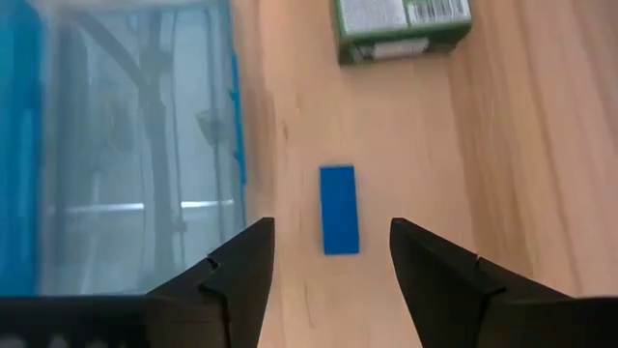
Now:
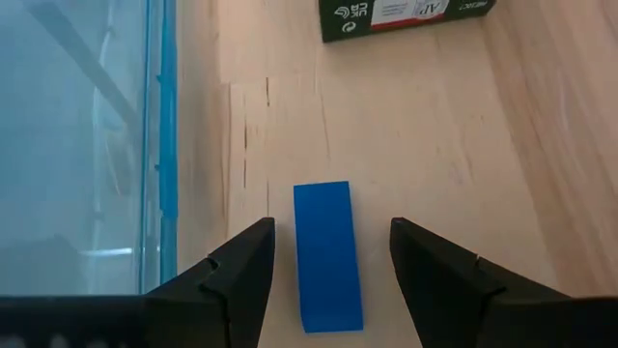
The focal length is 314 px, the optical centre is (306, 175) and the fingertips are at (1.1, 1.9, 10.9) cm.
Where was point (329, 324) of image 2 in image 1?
[340, 249]
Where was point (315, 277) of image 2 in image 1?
[332, 223]
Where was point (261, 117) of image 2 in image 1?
[295, 118]
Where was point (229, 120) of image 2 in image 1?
[273, 119]
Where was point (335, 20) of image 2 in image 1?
[350, 55]
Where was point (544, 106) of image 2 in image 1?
[480, 121]
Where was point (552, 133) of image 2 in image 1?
[483, 140]
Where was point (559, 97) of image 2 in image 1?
[490, 116]
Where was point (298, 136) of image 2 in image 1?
[320, 132]
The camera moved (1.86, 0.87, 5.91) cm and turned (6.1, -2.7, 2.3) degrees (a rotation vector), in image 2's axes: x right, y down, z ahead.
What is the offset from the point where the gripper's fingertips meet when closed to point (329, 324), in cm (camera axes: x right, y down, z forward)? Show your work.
Match in image 1: (340, 249)
Lens distortion: small
With the camera's turn undone = (340, 249) rotated by (-6.1, 2.7, -2.3) degrees = (360, 284)
Disparity in y = 284 - 324 = -40 px
Pixels from centre = 284 - 175 = 109 px
Depth = (focal length * move down - pixels from centre * move ahead) / disparity = (314 * 0.87 - 109 * 5.91) / (-40) = (273.18 - 644.19) / (-40) = -371.01 / (-40) = 9.3 cm
Right of the camera = (x - centre x) * depth / focal length = (329 - 306) * 9.3 / 314 = 0.7 cm
Down from the camera = (y - centre y) * depth / focal length = (324 - 175) * 9.3 / 314 = 4.4 cm
Offset = (right, down, depth) - fingertips = (0.7, 4.4, 9.3) - (1.1, 1.9, 10.9) = (-0.4, 2.5, -1.6) cm
If I closed now, would that point be between the fingertips? no
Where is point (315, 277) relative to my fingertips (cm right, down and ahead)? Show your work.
Match in image 1: (332, 223)
Lens distortion: small
With the camera's turn undone = (332, 223) rotated by (-6.1, 2.7, -2.3) degrees = (350, 257)
Disparity in x = 350 - 315 = 35 px
Pixels from centre = 350 - 306 = 44 px
Depth = (focal length * move right - pixels from centre * move ahead) / disparity = (314 * 1.86 - 44 * 5.91) / 35 = (584.04 - 260.04) / 35 = 324 / 35 = 9.3 cm
Right of the camera = (x - centre x) * depth / focal length = (315 - 306) * 9.3 / 314 = 0.3 cm
Down from the camera = (y - centre y) * depth / focal length = (277 - 175) * 9.3 / 314 = 3.0 cm
Offset = (right, down, depth) - fingertips = (0.3, 3.0, 9.3) - (1.1, 1.9, 10.9) = (-0.8, 1.1, -1.6) cm
If I closed now, would that point be between the fingertips? yes
